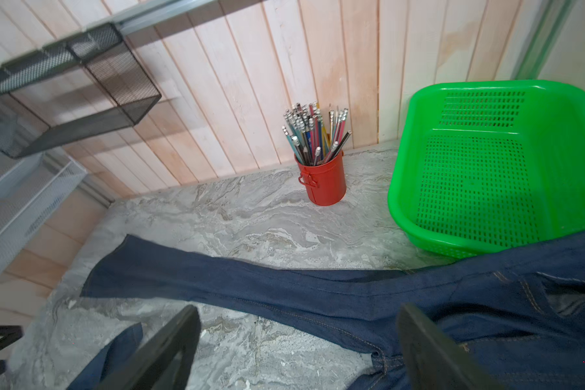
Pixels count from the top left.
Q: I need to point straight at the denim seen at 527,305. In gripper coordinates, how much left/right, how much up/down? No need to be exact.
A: right by 27 cm, down by 14 cm
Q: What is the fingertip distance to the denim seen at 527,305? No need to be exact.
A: approximately 32 cm
